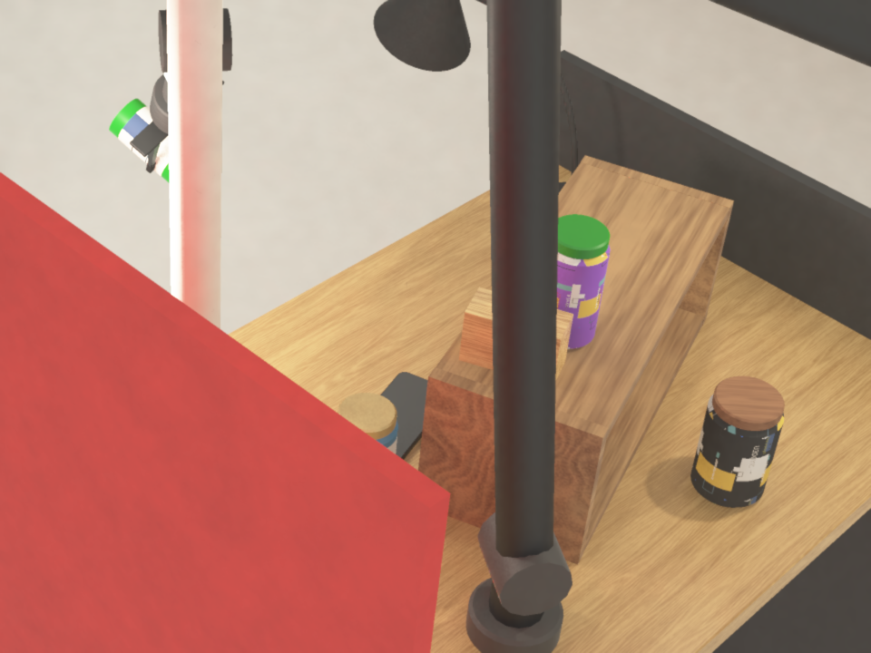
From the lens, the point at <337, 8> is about 412 cm away.
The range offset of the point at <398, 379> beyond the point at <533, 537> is 40 cm.
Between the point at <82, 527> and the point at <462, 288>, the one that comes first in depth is the point at <82, 527>.
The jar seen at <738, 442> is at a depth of 183 cm.
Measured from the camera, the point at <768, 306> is 220 cm away.
